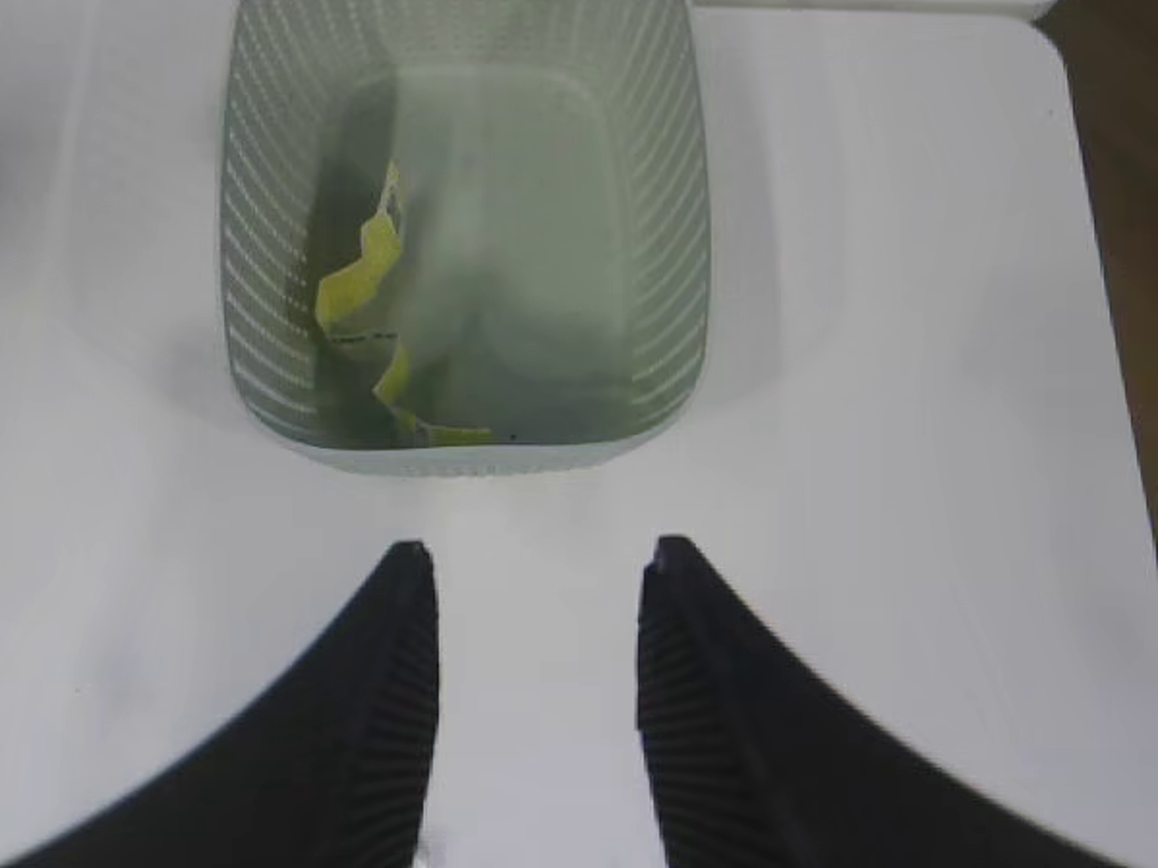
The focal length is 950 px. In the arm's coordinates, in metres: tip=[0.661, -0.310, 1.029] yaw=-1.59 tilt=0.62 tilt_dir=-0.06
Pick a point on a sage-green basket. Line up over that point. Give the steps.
Sage-green basket: pixel (667, 231)
Going straight down, the gripper lands at: (506, 562)
Error right in the image ≈ 0.060 m
Error up in the image ≈ 0.119 m
Image right, in the arm's axes = (cos(yaw), sin(yaw)) = (cos(-1.59), sin(-1.59)) = (-0.019, -1.000)
Image up, in the arm's axes = (-sin(yaw), cos(yaw)) = (1.000, -0.019)
Move = error right × image right + error up × image up = 0.060 × (-0.019, -1.000) + 0.119 × (1.000, -0.019) = (0.118, -0.062) m
Target = tip + move = (0.661, -0.310) + (0.118, -0.062) = (0.779, -0.372) m
Length of the move = √(0.118² + (-0.062)²) = 0.133 m
Lined up to begin with (within 0.02 m)? 0.133 ≥ 0.02, so no
